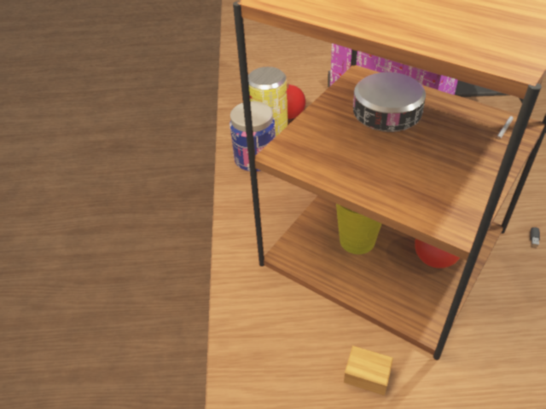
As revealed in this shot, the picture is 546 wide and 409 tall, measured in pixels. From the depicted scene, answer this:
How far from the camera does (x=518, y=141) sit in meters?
0.394

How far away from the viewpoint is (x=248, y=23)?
126.5cm

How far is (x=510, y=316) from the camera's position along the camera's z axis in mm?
672

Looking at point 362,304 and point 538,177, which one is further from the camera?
point 538,177

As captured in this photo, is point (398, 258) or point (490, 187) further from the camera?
point (398, 258)

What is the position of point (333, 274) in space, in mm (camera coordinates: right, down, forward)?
(82, 96, 715)

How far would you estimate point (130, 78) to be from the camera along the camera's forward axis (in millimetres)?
2295

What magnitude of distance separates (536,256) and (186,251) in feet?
3.494

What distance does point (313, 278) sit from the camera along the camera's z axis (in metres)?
0.712

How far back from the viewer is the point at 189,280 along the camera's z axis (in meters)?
1.514

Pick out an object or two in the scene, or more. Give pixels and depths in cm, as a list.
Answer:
- jar (260, 131): 82.9 cm
- can (388, 101): 61.5 cm

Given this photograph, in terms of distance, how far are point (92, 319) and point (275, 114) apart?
34.47 inches

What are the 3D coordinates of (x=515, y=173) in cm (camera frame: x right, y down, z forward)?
(26.4, -3.4, 57.1)

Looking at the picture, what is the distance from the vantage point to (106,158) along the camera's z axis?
1.920 metres

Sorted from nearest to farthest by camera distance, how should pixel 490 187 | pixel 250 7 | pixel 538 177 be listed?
pixel 250 7 < pixel 490 187 < pixel 538 177

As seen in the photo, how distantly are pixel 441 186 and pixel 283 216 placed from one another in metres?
0.302

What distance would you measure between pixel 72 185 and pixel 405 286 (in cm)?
143.6

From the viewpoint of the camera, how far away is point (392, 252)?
73.7 cm
